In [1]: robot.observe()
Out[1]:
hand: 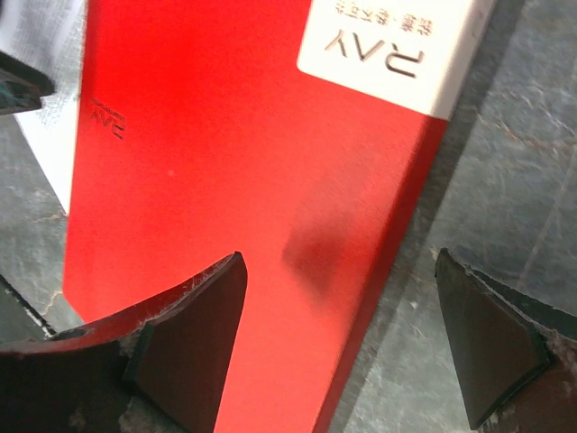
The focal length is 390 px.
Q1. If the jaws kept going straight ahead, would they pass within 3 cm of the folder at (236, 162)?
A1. No

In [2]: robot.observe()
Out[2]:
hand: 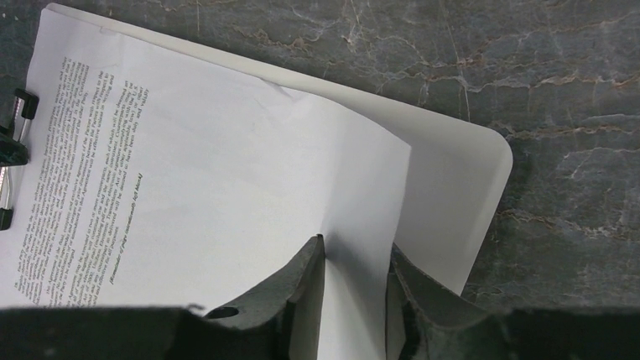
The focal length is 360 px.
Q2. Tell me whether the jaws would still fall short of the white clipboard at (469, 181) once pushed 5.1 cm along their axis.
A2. No

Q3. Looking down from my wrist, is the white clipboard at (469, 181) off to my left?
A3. No

